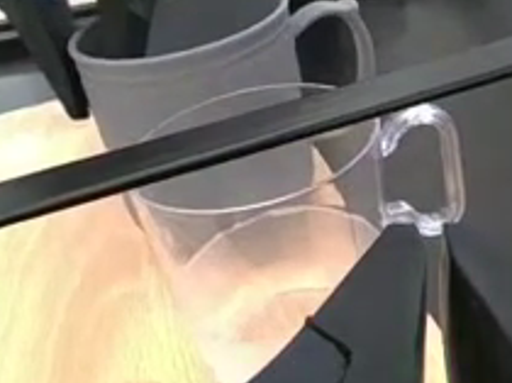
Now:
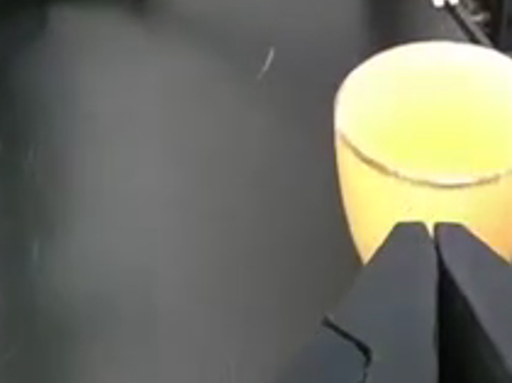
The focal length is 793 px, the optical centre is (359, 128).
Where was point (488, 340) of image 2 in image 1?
on the gripper
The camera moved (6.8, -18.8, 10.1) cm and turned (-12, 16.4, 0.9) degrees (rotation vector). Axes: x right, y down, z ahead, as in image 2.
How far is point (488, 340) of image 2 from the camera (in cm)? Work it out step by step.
In image 1: it moves with the camera, so can't triangulate
Depth by eye ≈ 7.4 cm
